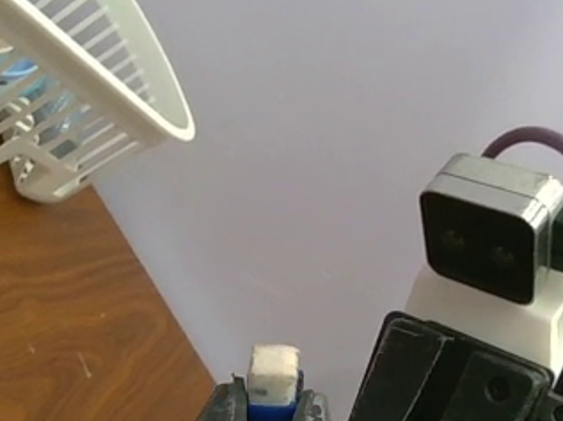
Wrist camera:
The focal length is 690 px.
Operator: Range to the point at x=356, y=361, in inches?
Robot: 32.4
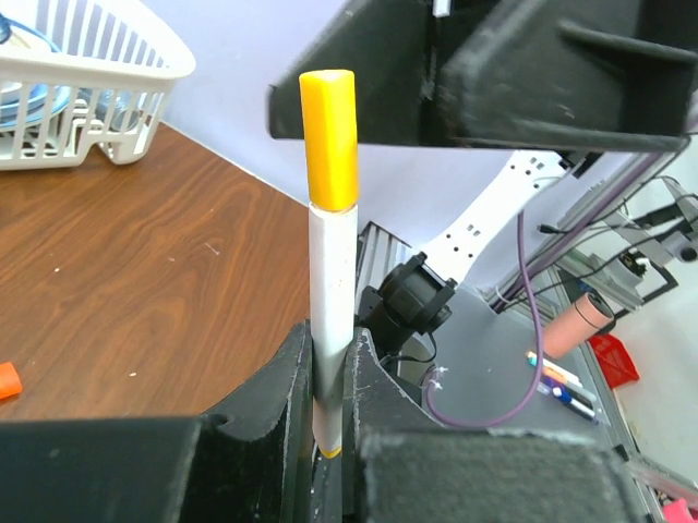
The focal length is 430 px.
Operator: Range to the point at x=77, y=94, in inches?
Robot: 18.0
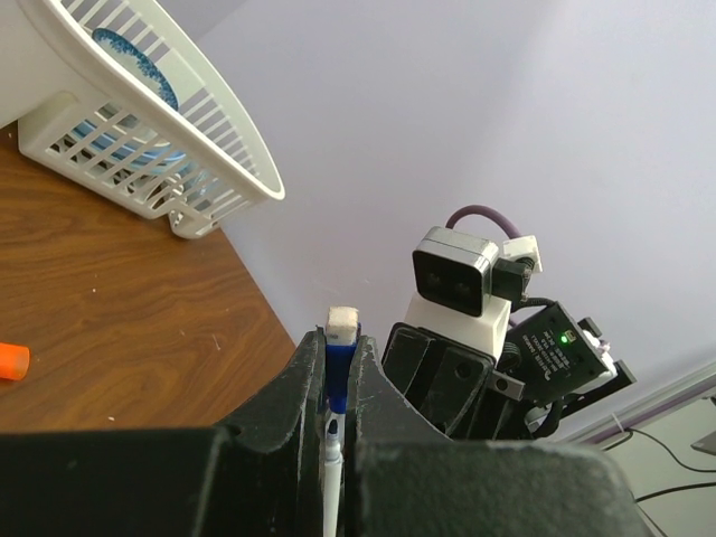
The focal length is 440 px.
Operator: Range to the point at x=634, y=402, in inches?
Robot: 30.4
